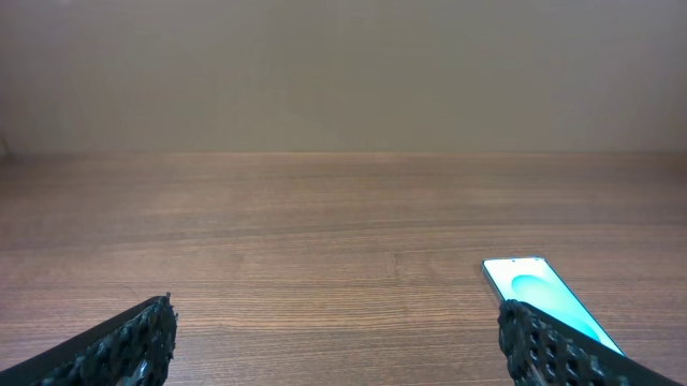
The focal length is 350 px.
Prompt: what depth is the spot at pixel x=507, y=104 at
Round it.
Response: Approximately 24 inches.

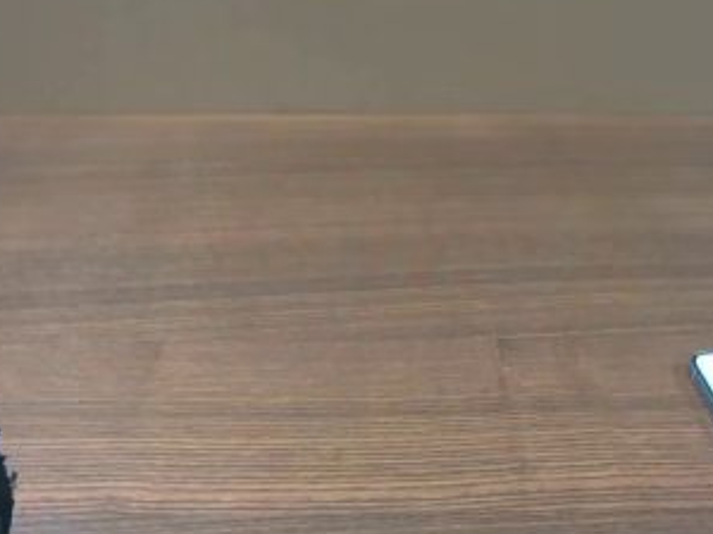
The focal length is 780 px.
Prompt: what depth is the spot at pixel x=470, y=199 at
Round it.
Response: Approximately 20 inches.

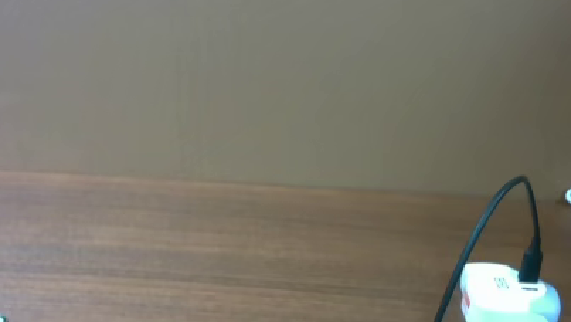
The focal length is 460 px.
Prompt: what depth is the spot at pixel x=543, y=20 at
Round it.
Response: Approximately 21 inches.

